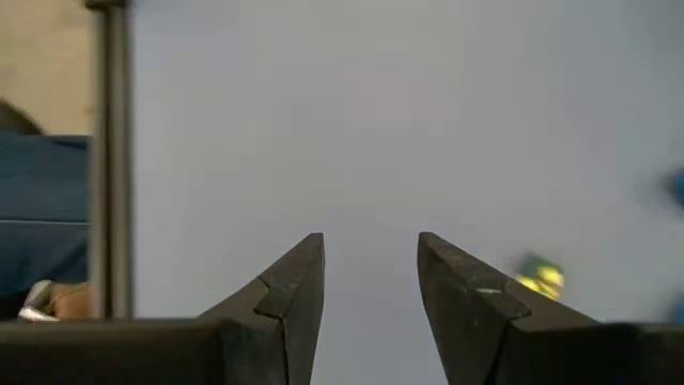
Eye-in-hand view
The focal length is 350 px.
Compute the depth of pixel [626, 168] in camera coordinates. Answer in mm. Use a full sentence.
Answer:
Pixel [626, 168] lies at roughly 164 mm from the camera.
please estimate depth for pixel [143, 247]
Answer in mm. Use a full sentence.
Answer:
Pixel [143, 247] has a depth from the camera of 174 mm.
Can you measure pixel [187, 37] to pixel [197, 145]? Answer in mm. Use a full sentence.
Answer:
Going straight from pixel [187, 37] to pixel [197, 145] covers 61 mm.
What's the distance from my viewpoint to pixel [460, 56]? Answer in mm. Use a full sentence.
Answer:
Pixel [460, 56] has a depth from the camera of 177 mm.
